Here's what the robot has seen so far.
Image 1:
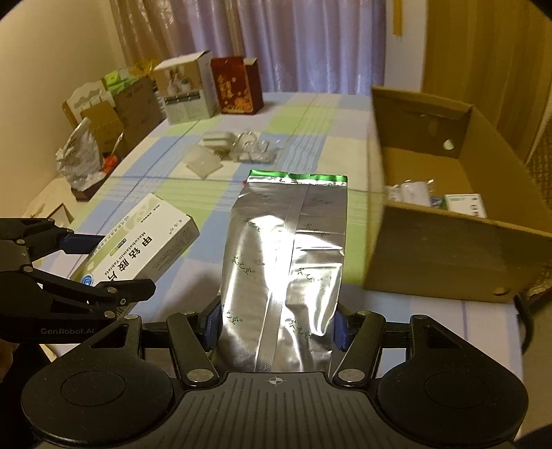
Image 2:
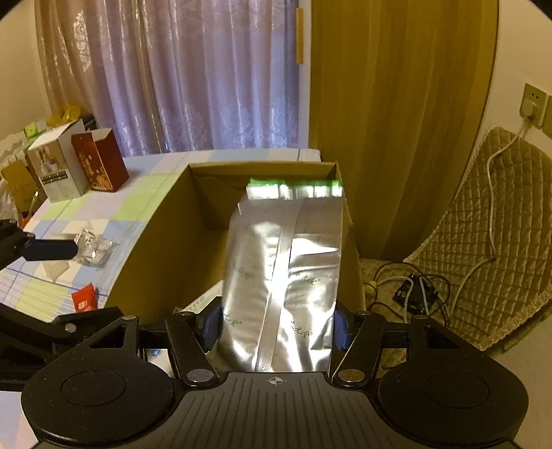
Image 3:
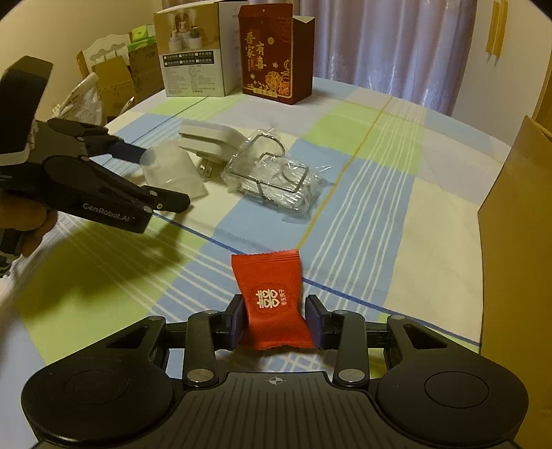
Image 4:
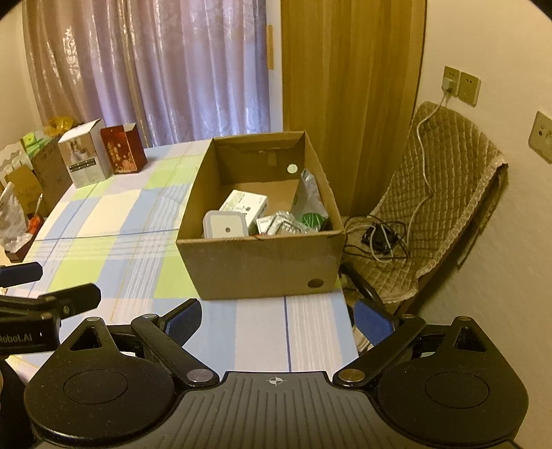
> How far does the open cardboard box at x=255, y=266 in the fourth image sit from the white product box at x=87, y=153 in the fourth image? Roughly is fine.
About 669 millimetres apart.
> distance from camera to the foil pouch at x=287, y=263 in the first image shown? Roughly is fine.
Somewhere near 129 millimetres.
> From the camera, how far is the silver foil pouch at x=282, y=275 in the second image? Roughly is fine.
Somewhere near 126 millimetres.
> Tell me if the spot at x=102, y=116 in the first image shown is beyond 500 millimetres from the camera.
Yes
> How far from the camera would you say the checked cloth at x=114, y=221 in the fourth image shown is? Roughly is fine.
540 millimetres from the camera.
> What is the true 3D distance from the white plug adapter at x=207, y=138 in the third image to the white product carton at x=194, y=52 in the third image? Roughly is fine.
Around 260 millimetres, point to point.
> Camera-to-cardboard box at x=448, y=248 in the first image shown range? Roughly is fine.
It's 192 millimetres away.
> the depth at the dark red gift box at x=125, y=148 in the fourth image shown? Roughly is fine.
The depth is 627 millimetres.
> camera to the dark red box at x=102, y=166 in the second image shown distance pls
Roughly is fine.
The dark red box at x=102, y=166 in the second image shown sits about 472 millimetres away.
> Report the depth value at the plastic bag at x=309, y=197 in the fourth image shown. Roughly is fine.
Approximately 405 millimetres.
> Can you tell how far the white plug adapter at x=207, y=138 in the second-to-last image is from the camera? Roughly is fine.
It's about 210 millimetres away.
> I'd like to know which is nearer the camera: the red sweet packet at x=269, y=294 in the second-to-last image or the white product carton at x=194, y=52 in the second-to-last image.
It looks like the red sweet packet is nearer.
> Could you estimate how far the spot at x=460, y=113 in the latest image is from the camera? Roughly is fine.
The depth is 536 millimetres.
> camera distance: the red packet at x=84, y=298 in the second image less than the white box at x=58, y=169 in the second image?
Yes
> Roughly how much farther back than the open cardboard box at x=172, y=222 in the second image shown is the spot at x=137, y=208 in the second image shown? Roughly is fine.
Depth difference is 173 millimetres.
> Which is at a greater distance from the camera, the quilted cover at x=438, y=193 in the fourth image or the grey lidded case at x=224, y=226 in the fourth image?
The quilted cover sits farther back.
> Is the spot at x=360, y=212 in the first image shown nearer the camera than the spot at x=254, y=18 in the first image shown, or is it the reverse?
The spot at x=360, y=212 in the first image shown, by the look of it.
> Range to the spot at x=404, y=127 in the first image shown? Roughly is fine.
It's 410 millimetres away.
